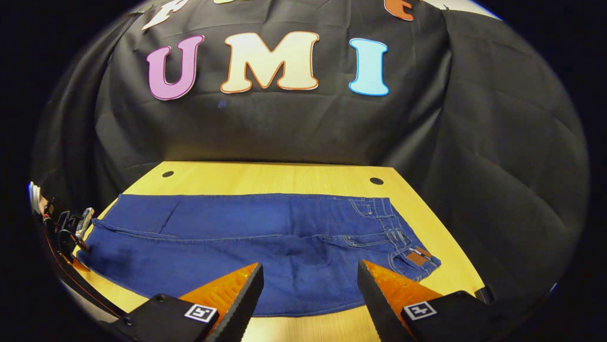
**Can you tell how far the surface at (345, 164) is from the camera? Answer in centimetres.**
The depth is 71.2 centimetres.

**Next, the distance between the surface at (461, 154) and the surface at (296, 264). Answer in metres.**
My estimate is 0.806 metres.

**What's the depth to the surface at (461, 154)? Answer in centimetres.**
The depth is 59.4 centimetres.

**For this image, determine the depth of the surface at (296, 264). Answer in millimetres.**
It's 298 millimetres away.

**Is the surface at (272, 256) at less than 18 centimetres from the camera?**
No.

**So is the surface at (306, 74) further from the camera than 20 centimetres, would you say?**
Yes.

